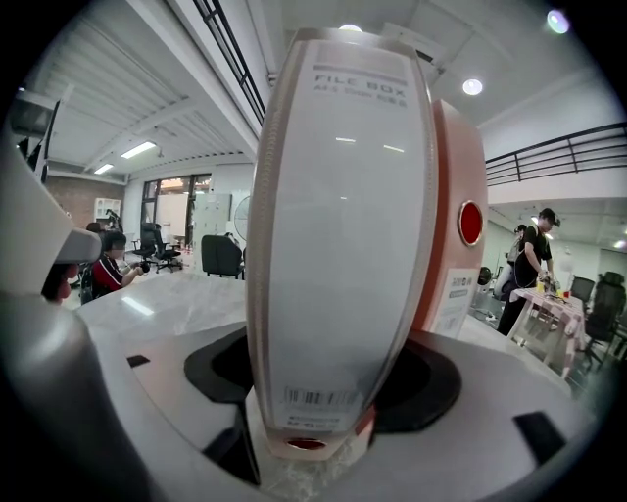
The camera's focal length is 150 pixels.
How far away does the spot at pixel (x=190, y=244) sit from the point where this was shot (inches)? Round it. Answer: 134 inches
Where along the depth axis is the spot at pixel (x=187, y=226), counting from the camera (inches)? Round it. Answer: 132 inches
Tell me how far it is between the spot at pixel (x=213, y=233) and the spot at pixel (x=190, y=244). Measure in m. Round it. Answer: 1.52 metres
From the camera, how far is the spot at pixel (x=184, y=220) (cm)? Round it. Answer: 333 centimetres
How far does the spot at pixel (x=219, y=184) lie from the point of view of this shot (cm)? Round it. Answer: 303 centimetres
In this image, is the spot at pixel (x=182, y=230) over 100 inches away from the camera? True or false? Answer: True
